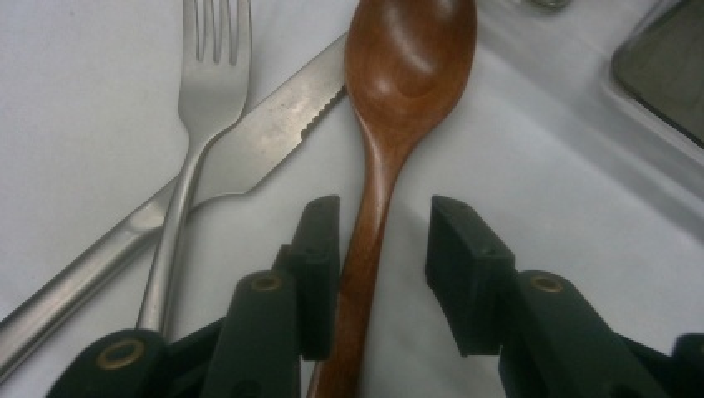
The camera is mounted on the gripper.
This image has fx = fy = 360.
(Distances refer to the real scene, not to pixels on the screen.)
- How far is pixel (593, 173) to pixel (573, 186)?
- 0.8cm.
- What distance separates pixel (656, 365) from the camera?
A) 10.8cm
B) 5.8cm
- B
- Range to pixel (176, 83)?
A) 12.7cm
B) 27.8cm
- A
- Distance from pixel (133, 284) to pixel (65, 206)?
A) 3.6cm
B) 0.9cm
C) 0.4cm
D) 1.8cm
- A
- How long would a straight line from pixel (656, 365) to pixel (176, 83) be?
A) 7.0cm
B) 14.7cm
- B
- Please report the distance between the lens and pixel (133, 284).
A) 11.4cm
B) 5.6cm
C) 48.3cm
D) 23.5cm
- A
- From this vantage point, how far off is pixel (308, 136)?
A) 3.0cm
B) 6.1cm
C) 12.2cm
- C
